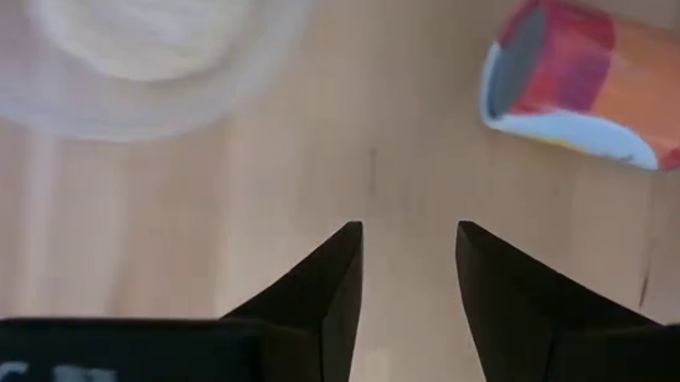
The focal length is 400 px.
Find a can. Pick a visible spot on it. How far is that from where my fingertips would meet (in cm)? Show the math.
Where the fingertips would meet: pixel (408, 236), depth: about 11.0 cm
Can: pixel (606, 87), depth: about 16.2 cm
Ahead = object depth - fingertip depth = 16.2 - 11.0 = 5.2 cm
Right of the fingertips: about 8.5 cm
Down from the fingertips: about -5.1 cm
Straight-line distance = sqrt(ahead^2 + right^2 + down^2) = sqrt(5.2^2 + 8.5^2 + (-5.1)^2) = 11.2 cm
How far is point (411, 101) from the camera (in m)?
0.217
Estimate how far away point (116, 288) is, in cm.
20.3
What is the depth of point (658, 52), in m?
0.162
